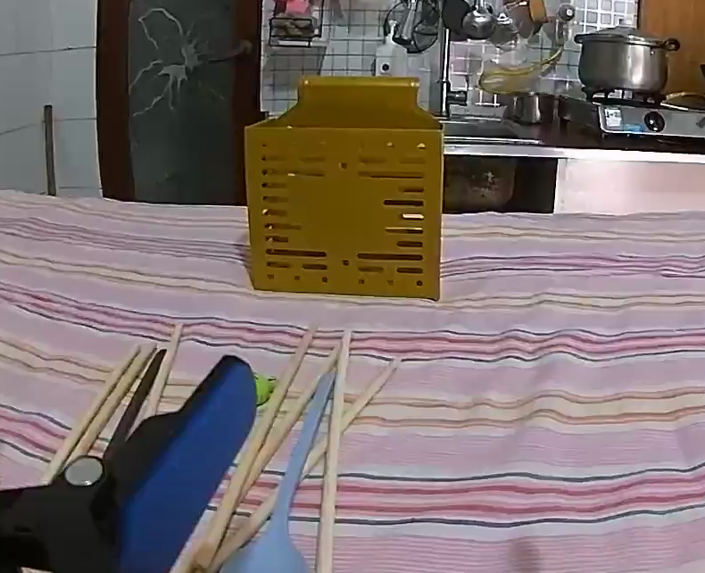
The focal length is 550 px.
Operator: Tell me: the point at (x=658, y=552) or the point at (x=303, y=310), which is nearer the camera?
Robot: The point at (x=658, y=552).
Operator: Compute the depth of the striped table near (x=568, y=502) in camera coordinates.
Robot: 8.5 inches.
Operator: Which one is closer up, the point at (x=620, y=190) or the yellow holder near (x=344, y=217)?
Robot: The yellow holder near (x=344, y=217).
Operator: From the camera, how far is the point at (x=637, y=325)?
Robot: 13.8 inches.
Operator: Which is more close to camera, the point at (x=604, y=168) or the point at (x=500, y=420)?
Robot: The point at (x=500, y=420).
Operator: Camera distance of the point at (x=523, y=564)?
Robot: 7.4 inches.
